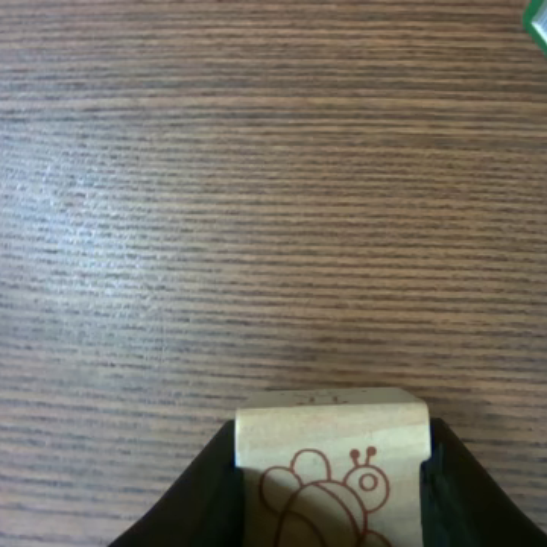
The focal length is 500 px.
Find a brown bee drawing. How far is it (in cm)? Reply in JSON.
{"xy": [322, 506], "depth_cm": 7.8}
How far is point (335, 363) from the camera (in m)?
0.11
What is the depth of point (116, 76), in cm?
11.4
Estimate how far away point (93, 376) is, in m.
0.11
